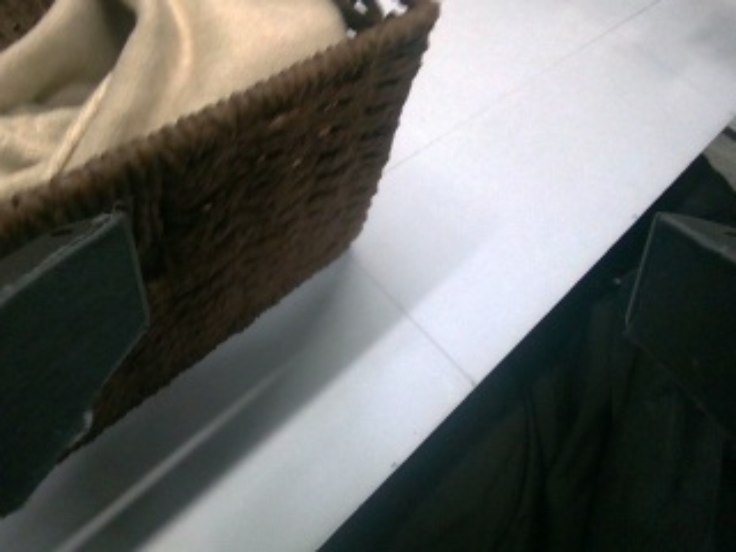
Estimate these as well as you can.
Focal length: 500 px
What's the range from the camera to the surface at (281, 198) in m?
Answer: Roughly 0.147 m.
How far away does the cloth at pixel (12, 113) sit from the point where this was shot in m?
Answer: It's 0.137 m away.
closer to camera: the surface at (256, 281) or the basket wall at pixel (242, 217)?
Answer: Going with the basket wall at pixel (242, 217).
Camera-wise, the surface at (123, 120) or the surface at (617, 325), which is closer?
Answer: Pretty sure it's the surface at (123, 120).
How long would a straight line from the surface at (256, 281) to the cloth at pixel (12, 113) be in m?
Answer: About 0.088 m, straight-line.
